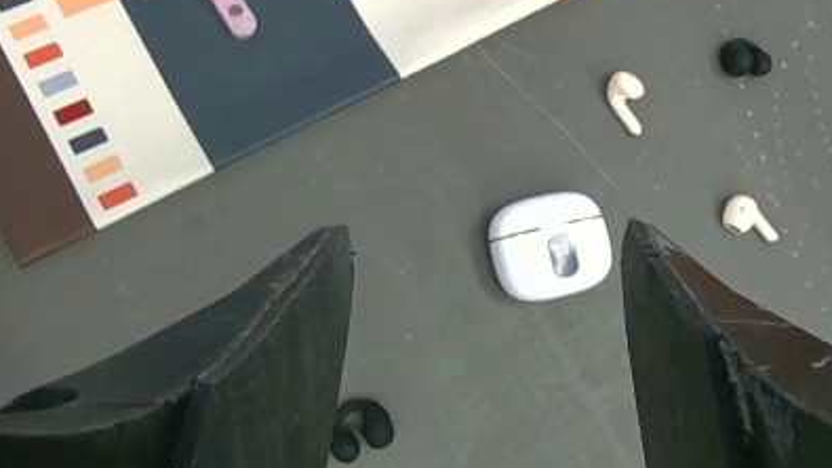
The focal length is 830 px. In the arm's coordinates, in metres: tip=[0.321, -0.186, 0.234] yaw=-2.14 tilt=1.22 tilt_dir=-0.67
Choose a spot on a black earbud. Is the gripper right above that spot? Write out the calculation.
Black earbud: at (363, 414)
Going straight down, the gripper lands at: (362, 349)
Error right in the picture ~ 0.001 m
Error up in the picture ~ -0.026 m
Picture right, in the arm's axes = (cos(yaw), sin(yaw)) = (cos(-2.14), sin(-2.14)) = (-0.539, -0.842)
Picture up, in the arm's axes = (-sin(yaw), cos(yaw)) = (0.842, -0.539)
Move = error right * picture right + error up * picture up = 0.001 * (-0.539, -0.842) + (-0.026) * (0.842, -0.539) = (-0.022, 0.013) m
Goal = tip + move = (0.321, -0.186) + (-0.022, 0.013) = (0.299, -0.173) m
Distance to move = sqrt((-0.022)**2 + 0.013**2) = 0.026 m
Lined up (within 0.02 m)? 0.026 >= 0.02, so no
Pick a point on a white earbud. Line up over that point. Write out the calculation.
White earbud: at (624, 87)
Going straight down, the gripper lands at: (362, 349)
Error right in the picture ~ 0.120 m
Error up in the picture ~ 0.126 m
Picture right, in the arm's axes = (cos(yaw), sin(yaw)) = (cos(-2.14), sin(-2.14)) = (-0.539, -0.842)
Picture up, in the arm's axes = (-sin(yaw), cos(yaw)) = (0.842, -0.539)
Move = error right * picture right + error up * picture up = 0.120 * (-0.539, -0.842) + 0.126 * (0.842, -0.539) = (0.041, -0.169) m
Goal = tip + move = (0.321, -0.186) + (0.041, -0.169) = (0.362, -0.355) m
Distance to move = sqrt(0.041**2 + (-0.169)**2) = 0.174 m
Lined up already (within 0.02 m)? 0.174 >= 0.02, so no
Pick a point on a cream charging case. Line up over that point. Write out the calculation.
Cream charging case: at (548, 239)
Going straight down, the gripper lands at: (362, 349)
Error right in the picture ~ 0.076 m
Error up in the picture ~ 0.046 m
Picture right, in the arm's axes = (cos(yaw), sin(yaw)) = (cos(-2.14), sin(-2.14)) = (-0.539, -0.842)
Picture up, in the arm's axes = (-sin(yaw), cos(yaw)) = (0.842, -0.539)
Move = error right * picture right + error up * picture up = 0.076 * (-0.539, -0.842) + 0.046 * (0.842, -0.539) = (-0.002, -0.089) m
Goal = tip + move = (0.321, -0.186) + (-0.002, -0.089) = (0.319, -0.275) m
Distance to move = sqrt((-0.002)**2 + (-0.089)**2) = 0.089 m
Lined up already (within 0.02 m)? 0.089 >= 0.02, so no
